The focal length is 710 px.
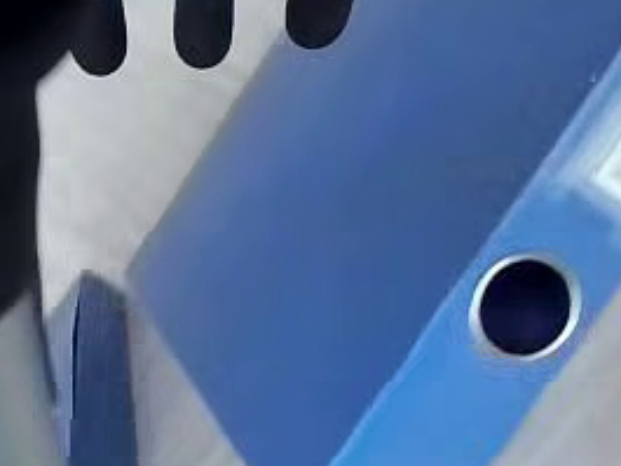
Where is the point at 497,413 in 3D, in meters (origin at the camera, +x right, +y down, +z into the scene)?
(0.043, 0.044, 0.190)

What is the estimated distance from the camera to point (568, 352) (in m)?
0.19

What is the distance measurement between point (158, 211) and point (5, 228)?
1.352 feet

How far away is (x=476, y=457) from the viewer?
19.0 cm

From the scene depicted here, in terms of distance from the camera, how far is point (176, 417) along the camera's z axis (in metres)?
0.32

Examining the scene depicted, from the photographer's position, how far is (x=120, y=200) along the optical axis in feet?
1.46

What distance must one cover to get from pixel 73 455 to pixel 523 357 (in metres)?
0.20

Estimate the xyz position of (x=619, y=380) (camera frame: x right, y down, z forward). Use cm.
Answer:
(6.6, 3.3, 18.1)

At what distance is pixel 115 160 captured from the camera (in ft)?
1.43

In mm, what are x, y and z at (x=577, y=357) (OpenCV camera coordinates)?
(61, 30, 192)

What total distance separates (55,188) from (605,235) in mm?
332

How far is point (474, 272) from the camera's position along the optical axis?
188 mm

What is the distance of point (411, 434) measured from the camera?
0.18 meters

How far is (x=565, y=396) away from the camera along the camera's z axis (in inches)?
7.43

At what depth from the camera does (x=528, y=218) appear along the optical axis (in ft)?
0.62
